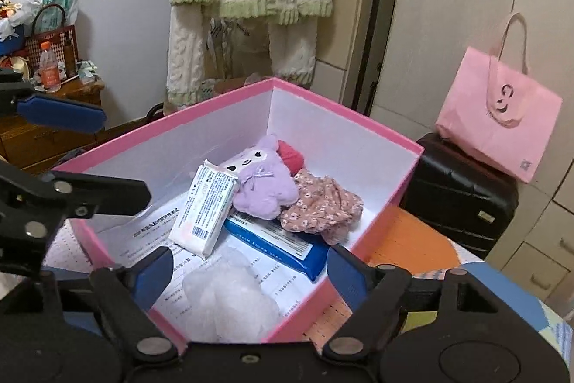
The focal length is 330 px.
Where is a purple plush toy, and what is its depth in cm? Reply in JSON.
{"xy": [267, 186], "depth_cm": 30.0}
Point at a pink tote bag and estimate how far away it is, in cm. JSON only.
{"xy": [498, 113], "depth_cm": 63.7}
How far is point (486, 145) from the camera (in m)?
0.667
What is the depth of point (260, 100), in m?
0.390
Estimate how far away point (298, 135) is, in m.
0.399
